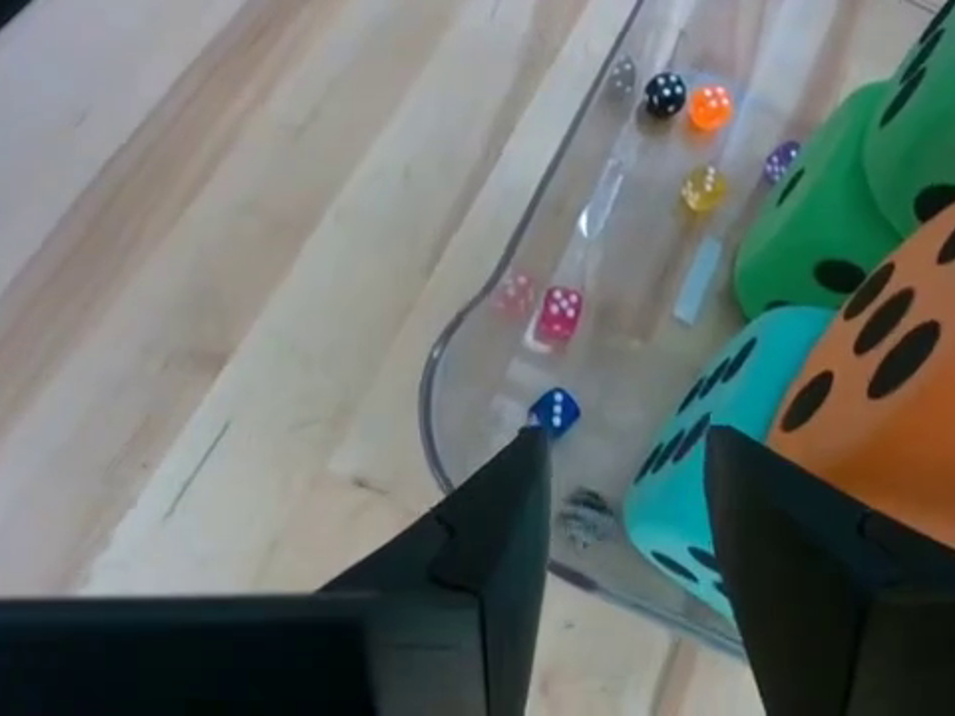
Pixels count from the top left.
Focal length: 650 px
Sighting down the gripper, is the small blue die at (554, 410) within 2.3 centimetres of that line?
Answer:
no
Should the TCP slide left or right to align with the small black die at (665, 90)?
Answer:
right
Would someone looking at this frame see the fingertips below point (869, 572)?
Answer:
no
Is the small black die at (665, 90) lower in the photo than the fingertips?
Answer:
no
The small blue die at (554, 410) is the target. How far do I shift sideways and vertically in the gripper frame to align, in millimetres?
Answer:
19 millimetres left, 44 millimetres down
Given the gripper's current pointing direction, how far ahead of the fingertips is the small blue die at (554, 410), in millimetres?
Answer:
117 millimetres
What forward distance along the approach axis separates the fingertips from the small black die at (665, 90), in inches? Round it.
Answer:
8 inches
